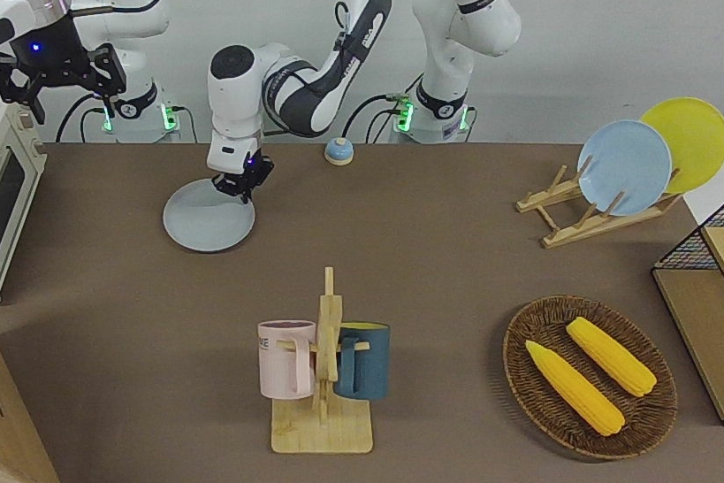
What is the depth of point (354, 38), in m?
0.83
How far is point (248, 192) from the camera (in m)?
1.11
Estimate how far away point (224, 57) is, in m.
0.84
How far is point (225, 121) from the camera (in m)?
0.90
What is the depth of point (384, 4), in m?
0.83
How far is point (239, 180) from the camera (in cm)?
104.8
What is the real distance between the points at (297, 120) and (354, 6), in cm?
19.2
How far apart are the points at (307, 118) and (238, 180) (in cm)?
24.1
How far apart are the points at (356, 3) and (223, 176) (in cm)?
39.7
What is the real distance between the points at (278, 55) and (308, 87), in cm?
8.6
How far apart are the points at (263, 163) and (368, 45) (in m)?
0.32
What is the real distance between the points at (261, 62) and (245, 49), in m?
0.03
